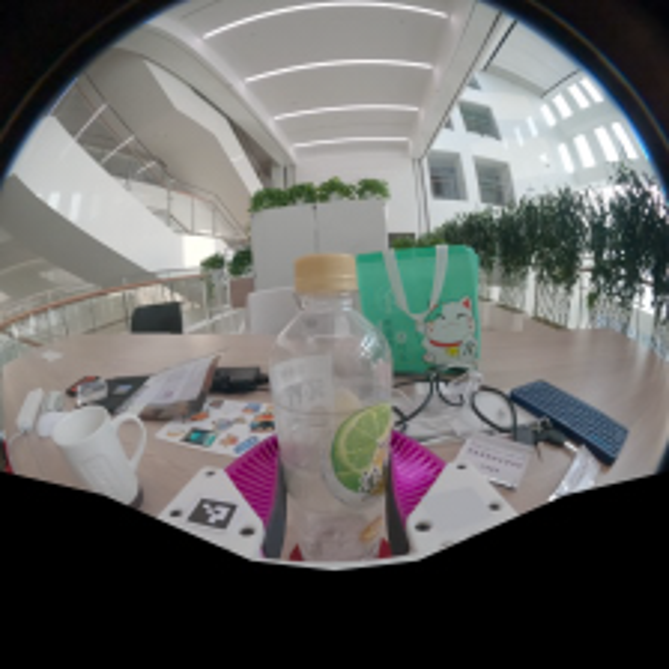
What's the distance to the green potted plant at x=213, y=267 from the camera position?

Around 3091 mm

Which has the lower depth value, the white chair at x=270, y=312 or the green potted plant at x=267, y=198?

The white chair

